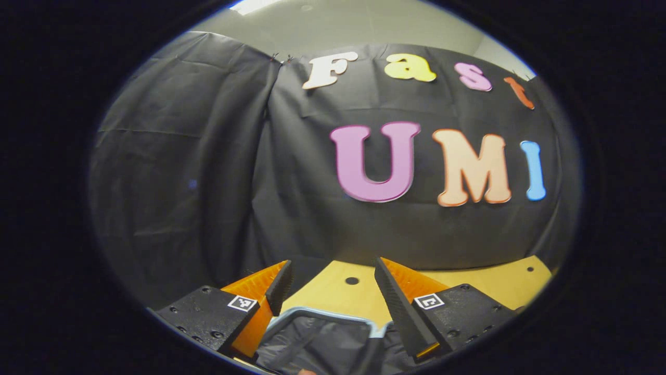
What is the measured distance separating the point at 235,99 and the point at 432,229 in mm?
1008

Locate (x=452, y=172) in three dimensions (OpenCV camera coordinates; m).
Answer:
(0.375, -0.065, 0.421)

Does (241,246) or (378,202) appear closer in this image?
(378,202)

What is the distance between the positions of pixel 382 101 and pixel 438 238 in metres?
0.569

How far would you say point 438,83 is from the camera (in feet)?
1.319

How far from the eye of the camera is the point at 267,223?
71.8 centimetres

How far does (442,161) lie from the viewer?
432mm

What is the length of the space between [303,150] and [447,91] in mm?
632

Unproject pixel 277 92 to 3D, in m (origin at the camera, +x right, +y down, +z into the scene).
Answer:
(-0.276, -0.560, 0.665)

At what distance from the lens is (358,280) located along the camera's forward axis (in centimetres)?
51.4

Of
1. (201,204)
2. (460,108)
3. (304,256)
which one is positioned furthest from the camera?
(304,256)

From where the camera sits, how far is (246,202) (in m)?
0.730

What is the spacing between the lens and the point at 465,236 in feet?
1.347

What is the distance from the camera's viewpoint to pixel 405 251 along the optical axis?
50.8cm

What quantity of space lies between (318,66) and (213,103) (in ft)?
1.709

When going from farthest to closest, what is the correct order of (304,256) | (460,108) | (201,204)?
(304,256), (201,204), (460,108)

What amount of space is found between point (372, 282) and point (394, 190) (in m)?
0.371

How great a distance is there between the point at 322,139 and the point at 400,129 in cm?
28.3

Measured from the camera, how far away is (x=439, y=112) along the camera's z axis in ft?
1.376

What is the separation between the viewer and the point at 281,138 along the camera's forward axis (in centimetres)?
66.1

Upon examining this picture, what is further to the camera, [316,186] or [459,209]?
[316,186]

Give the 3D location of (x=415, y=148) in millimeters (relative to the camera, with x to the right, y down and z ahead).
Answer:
(261, -153, 463)

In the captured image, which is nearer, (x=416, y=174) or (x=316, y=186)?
(x=416, y=174)
